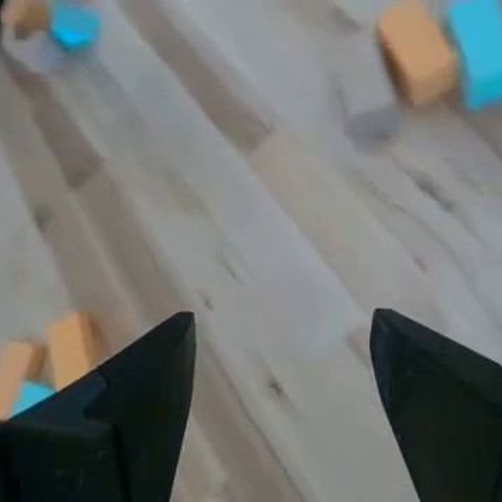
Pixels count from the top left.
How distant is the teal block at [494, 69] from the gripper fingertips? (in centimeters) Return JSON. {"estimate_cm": 24.4}
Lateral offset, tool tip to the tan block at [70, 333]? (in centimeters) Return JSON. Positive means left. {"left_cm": 13.7}
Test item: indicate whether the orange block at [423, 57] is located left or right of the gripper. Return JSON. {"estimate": "right"}
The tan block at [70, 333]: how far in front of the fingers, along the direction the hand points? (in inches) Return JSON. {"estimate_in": 7.7}
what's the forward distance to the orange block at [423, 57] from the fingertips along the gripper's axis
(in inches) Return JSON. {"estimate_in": 8.3}
